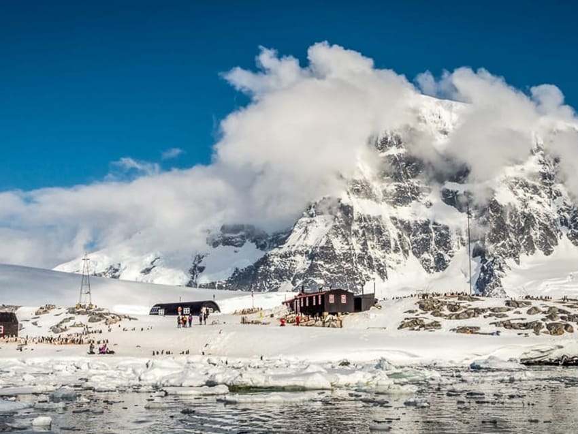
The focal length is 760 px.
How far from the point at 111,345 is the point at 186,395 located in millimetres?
34174

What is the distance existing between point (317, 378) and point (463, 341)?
26.6 m

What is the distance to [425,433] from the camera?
22095 millimetres

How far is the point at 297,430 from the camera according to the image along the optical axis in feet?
73.7

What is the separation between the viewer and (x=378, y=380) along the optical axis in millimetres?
35540

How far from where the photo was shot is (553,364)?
2130 inches

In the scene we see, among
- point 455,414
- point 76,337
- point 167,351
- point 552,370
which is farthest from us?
point 76,337

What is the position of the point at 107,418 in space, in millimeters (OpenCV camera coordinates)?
(-5989, 6644, 24827)

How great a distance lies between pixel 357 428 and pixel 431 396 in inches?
392

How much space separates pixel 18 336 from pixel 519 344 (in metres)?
49.7

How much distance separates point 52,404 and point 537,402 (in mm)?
18532

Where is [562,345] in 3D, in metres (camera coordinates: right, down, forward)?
(19.38, 9.13, 54.92)

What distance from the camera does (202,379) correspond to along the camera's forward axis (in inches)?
1389

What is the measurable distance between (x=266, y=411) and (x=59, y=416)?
709cm

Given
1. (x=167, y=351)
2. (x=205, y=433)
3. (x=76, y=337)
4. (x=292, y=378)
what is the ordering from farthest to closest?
(x=76, y=337)
(x=167, y=351)
(x=292, y=378)
(x=205, y=433)

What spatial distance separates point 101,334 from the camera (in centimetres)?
7305

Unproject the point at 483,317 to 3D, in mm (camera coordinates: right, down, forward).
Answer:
(18856, 9781, 74762)

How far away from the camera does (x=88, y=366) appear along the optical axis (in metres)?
46.0

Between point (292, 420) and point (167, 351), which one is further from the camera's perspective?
point (167, 351)

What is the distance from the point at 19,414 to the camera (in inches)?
1009

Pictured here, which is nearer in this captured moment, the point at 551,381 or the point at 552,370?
the point at 551,381

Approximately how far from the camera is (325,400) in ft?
99.0
